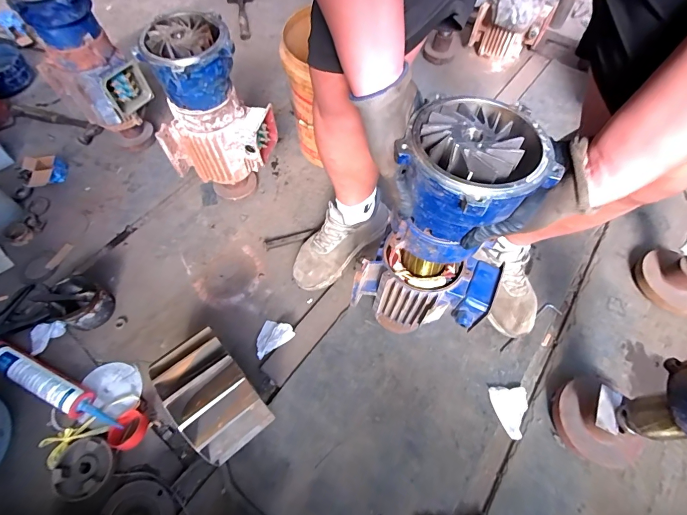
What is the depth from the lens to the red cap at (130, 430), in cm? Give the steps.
Edges: (141, 411), (113, 448)
Real size across the view: about 9.2 cm
Size in the image = sqrt((141 - 113)^2 + (448 - 411)^2) = 46 px
Focal length: about 370 px
Depth = focal length * real size / size in the image = 370 * 9.2 / 46 = 74.0 cm
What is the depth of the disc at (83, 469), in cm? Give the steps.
Edges: (82, 438), (82, 500)
Real size across the view: about 11.6 cm
Size in the image = 500 - 438 = 62 px
Depth = focal length * real size / size in the image = 370 * 11.6 / 62 = 69.2 cm
